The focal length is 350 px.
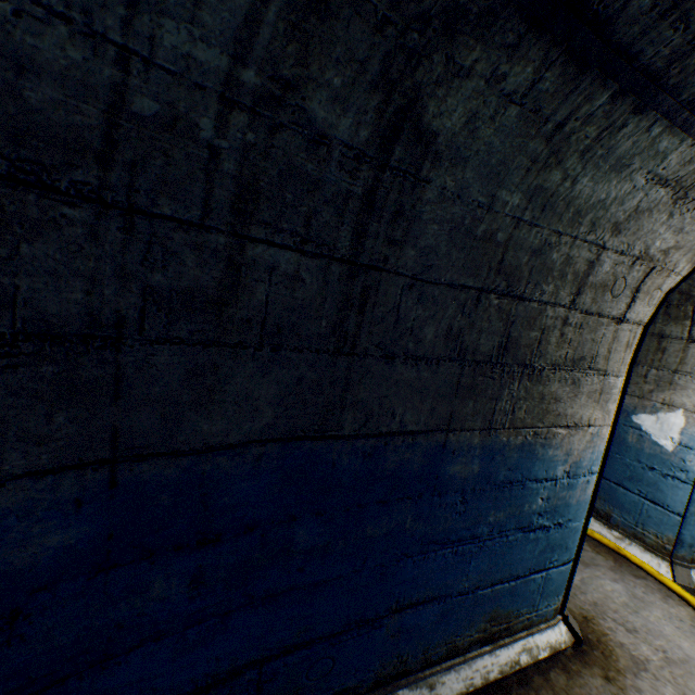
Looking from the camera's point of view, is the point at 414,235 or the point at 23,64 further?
the point at 414,235

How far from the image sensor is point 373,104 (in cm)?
101

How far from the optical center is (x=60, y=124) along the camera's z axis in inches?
28.6

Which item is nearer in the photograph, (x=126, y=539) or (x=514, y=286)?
(x=126, y=539)

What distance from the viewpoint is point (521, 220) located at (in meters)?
1.46

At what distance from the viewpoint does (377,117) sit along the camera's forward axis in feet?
3.42

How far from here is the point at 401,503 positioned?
1624 millimetres

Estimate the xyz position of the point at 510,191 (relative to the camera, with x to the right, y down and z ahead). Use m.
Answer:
(0.64, -0.61, 1.37)

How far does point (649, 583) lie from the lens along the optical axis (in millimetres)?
3217

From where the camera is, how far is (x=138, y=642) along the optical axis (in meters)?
1.12

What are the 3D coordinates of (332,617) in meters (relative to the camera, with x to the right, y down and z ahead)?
(-0.07, 1.22, 1.57)

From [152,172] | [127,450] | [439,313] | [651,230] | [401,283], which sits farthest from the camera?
[651,230]

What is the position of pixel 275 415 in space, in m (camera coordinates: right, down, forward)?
(-0.26, 0.24, 1.23)

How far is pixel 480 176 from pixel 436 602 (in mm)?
2091

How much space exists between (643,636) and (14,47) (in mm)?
4415

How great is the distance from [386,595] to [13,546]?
4.94 ft

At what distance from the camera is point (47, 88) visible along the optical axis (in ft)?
2.28

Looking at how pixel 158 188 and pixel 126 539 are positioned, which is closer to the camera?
pixel 158 188

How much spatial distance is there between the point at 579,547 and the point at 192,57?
3.25m

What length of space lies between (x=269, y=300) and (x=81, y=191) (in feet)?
1.73

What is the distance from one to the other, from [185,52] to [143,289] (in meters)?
0.55

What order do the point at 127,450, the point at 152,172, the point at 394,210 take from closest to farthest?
the point at 152,172, the point at 127,450, the point at 394,210

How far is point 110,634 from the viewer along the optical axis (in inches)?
41.9
